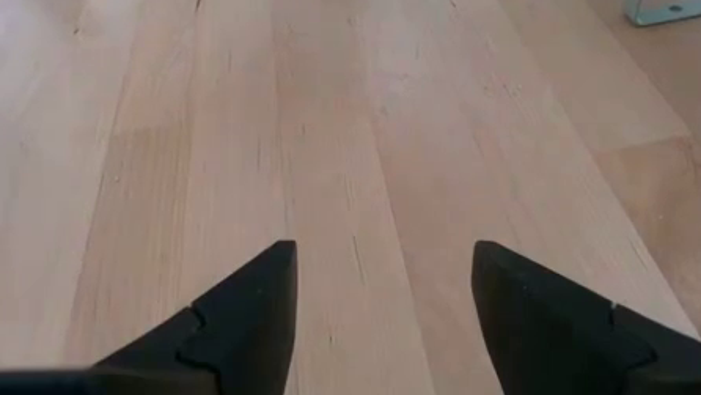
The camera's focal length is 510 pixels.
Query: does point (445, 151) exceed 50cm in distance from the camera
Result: nope
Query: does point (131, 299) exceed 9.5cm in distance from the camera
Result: yep
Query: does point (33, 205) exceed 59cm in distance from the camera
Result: nope
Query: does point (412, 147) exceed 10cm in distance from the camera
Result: yep
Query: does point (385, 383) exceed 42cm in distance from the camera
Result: nope
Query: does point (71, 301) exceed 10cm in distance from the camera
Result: yep
